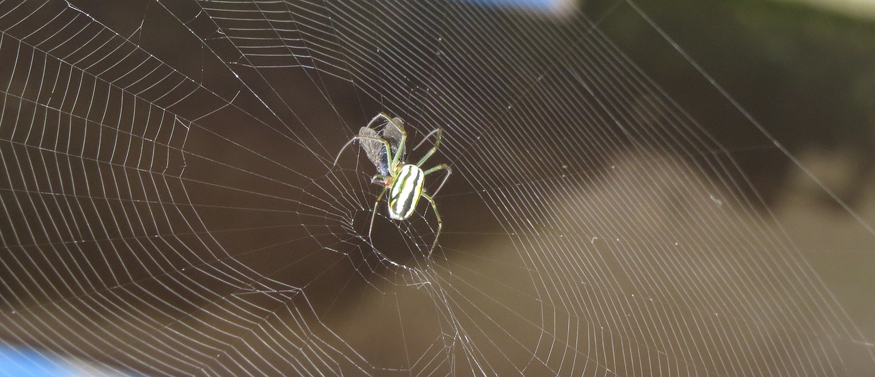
Grasp planning: width of the spider at (399, 168) in cm? Number only. 1.1
